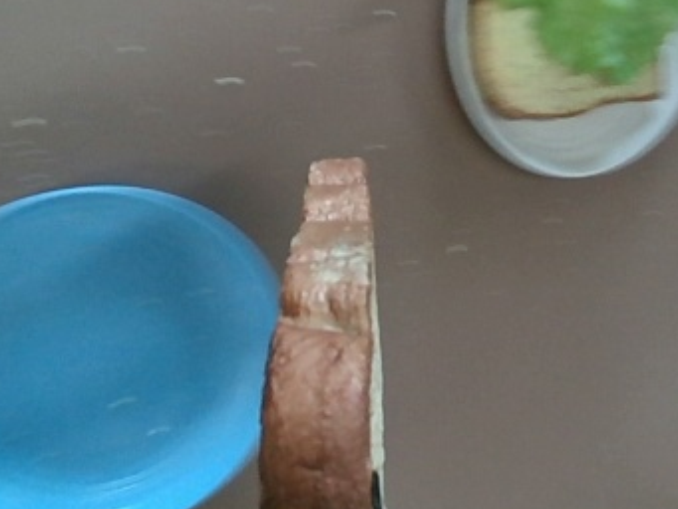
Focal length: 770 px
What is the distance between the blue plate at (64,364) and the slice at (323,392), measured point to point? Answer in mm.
335 millimeters
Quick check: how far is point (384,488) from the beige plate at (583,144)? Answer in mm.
267 millimeters
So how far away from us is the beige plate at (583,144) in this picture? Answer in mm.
500 millimeters
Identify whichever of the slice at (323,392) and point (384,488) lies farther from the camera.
Point (384,488)
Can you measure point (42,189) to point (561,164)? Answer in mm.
312 millimeters
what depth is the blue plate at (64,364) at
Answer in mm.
418 millimeters
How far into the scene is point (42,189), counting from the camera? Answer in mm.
394 millimeters
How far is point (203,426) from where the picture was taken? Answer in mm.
455 millimeters
